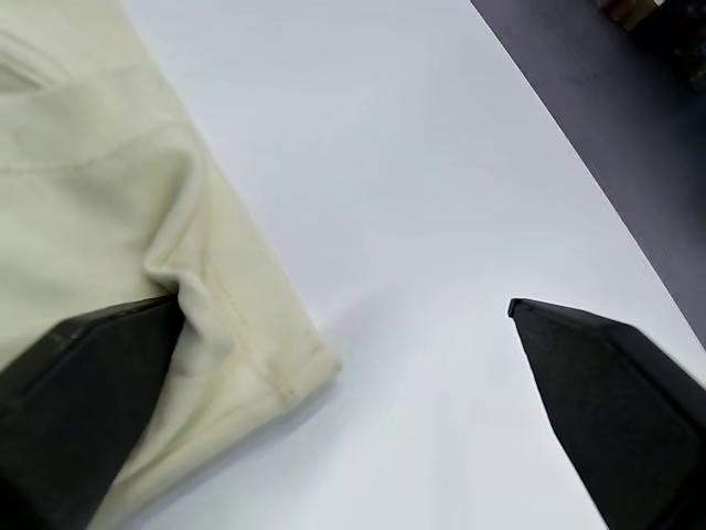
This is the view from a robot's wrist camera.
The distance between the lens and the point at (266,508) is 89 mm.
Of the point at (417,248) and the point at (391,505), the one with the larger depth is the point at (417,248).
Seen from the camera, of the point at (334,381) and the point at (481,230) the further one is the point at (481,230).
